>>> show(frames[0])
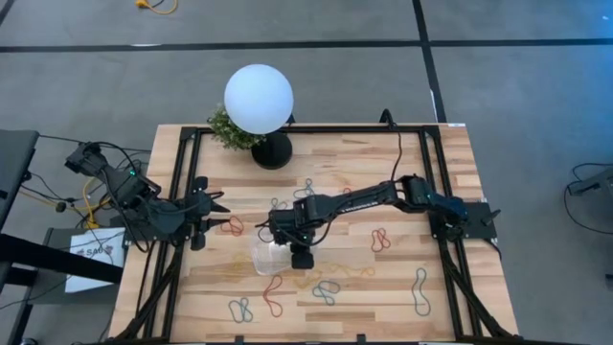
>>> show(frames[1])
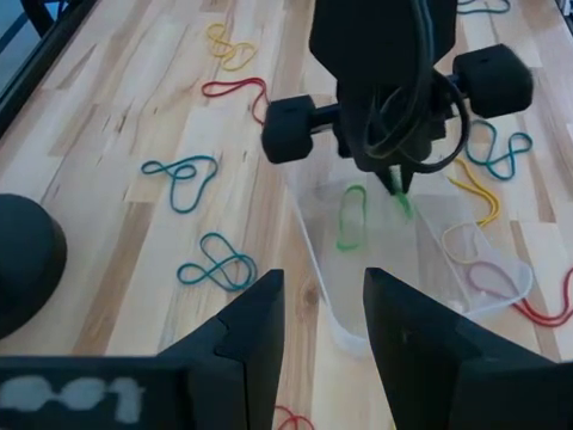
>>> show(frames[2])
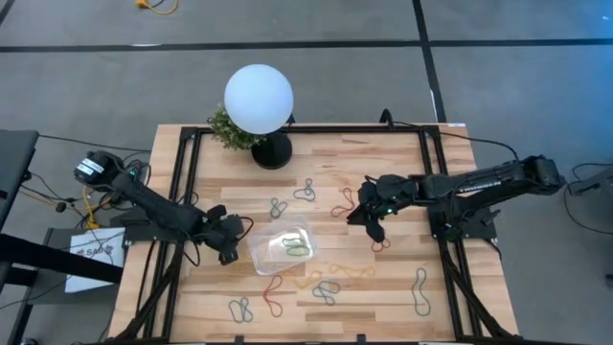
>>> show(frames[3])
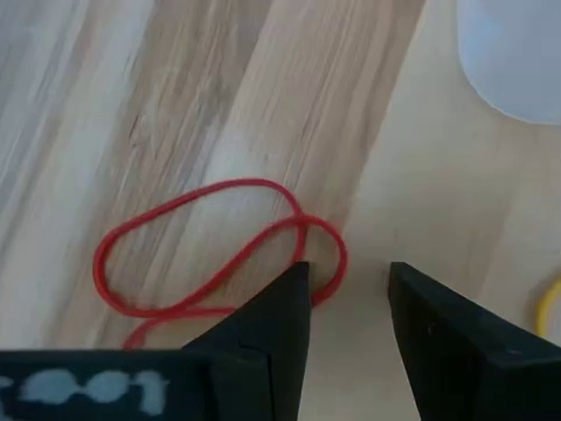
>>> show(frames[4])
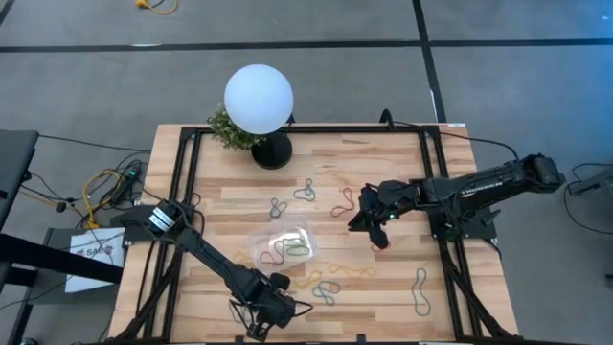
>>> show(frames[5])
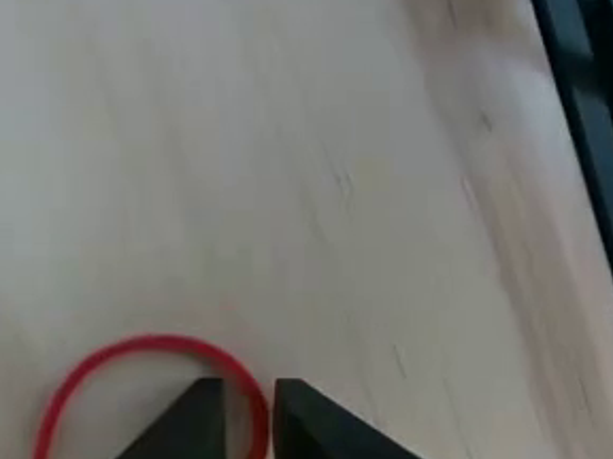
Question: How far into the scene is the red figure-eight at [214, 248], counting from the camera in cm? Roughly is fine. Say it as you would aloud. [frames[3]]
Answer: eleven centimetres

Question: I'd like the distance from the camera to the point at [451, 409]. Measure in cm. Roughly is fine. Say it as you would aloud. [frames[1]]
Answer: six centimetres

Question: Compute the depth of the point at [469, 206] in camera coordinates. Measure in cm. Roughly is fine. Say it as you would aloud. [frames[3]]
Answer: ten centimetres

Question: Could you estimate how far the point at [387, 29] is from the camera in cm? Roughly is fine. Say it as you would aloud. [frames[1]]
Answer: seventeen centimetres

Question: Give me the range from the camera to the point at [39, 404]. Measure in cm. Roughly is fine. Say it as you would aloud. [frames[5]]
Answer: ten centimetres

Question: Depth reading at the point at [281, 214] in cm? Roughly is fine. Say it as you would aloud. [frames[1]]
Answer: thirty-nine centimetres

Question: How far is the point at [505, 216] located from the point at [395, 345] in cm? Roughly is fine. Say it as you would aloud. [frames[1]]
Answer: thirty-five centimetres

